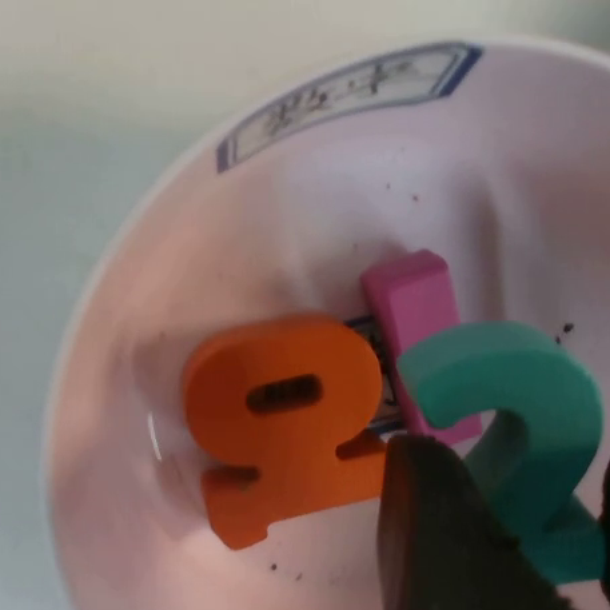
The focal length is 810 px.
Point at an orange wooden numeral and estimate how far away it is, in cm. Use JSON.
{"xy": [279, 419], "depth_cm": 15.2}
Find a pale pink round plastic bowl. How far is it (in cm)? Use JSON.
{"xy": [199, 239], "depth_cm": 15.4}
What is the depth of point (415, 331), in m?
0.149
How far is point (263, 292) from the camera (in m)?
0.159
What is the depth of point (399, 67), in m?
0.113
